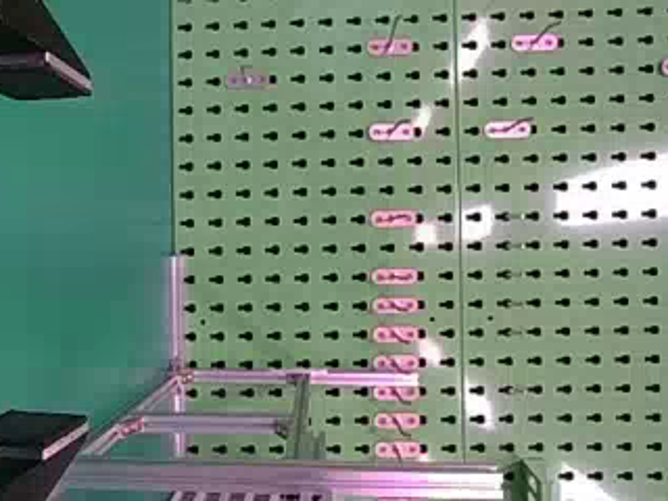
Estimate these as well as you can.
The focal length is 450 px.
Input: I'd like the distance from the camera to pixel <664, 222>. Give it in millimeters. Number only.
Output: 816
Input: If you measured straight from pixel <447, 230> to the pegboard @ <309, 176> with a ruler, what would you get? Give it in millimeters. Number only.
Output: 257
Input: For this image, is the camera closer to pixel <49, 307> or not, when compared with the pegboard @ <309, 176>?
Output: Yes
